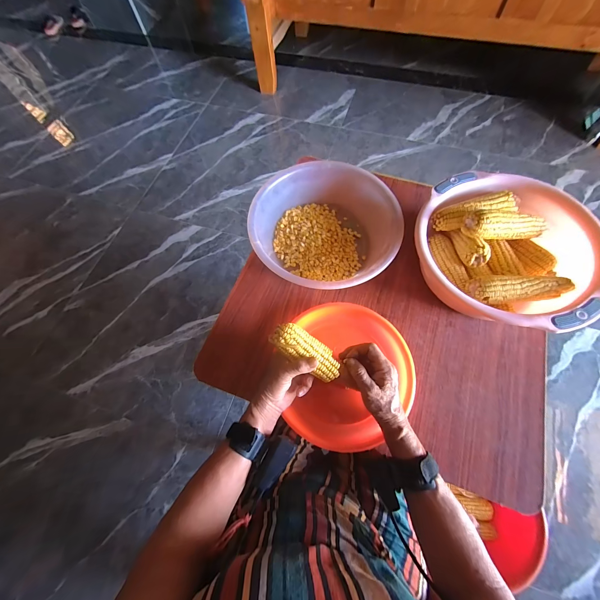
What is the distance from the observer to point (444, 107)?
144.1 centimetres

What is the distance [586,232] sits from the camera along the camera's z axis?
0.440 meters

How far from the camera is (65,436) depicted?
2.760 feet

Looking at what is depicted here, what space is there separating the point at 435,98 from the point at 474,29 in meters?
0.350

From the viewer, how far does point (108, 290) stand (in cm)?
103.0

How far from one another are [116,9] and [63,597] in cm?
284.4

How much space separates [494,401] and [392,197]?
40.3 cm

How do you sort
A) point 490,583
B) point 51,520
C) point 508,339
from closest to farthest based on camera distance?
1. point 490,583
2. point 508,339
3. point 51,520

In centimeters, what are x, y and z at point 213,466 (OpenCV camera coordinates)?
(-11.6, 22.2, 34.3)

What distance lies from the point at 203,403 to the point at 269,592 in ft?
2.462

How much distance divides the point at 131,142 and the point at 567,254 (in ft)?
5.659

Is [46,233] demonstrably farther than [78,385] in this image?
Yes

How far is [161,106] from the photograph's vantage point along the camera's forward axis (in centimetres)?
141.9

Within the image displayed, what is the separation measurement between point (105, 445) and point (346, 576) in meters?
0.930

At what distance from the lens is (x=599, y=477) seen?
872mm

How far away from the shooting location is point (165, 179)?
1232 millimetres

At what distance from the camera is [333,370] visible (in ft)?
1.269

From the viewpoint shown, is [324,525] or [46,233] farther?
[46,233]

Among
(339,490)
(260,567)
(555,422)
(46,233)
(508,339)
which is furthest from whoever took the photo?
(46,233)

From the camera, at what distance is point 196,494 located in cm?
32.2

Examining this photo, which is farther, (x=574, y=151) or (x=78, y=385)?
(x=574, y=151)

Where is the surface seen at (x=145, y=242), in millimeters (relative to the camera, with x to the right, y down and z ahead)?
(-670, -249, 1115)

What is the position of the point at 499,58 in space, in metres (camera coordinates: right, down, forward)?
(1.109, -1.343, 1.428)
